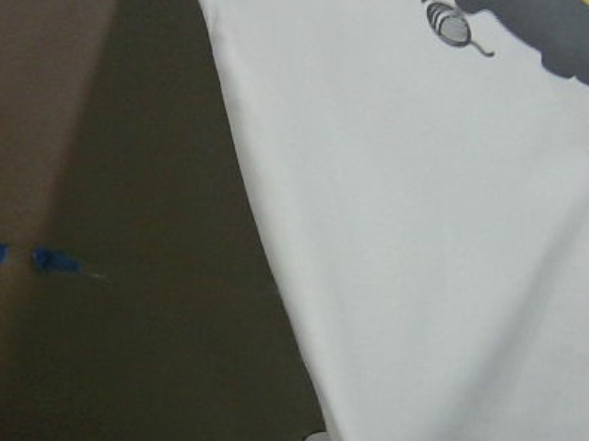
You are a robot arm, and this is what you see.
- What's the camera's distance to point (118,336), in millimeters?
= 378
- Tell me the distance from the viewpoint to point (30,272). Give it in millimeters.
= 364
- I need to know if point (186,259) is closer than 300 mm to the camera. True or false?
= False.
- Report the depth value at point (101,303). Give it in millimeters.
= 374
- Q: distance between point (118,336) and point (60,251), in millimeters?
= 55
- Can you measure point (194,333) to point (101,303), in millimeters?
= 52
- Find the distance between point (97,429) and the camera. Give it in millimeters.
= 378
